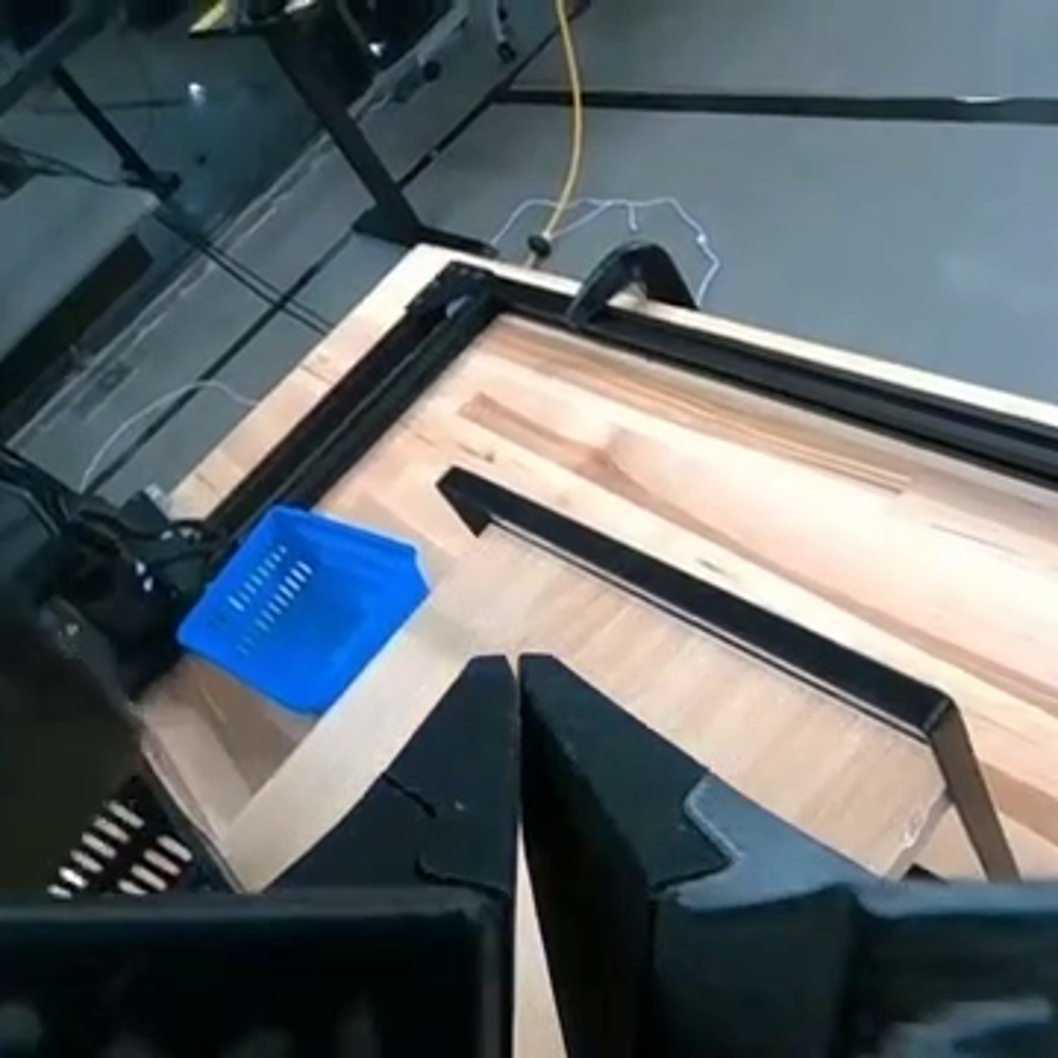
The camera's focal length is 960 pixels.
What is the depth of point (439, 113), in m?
3.54
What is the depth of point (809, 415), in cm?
54.2
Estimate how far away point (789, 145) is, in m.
2.34
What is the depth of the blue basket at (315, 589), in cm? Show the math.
Real size ~ 12.7 cm
Edge pixels: (248, 683), (365, 529)
Size in the image = sqrt((365 - 248)**2 + (683 - 529)**2) = 193 px
Distance = focal length * real size / size in the image = 960 * 12.7 / 193 = 63.2 cm
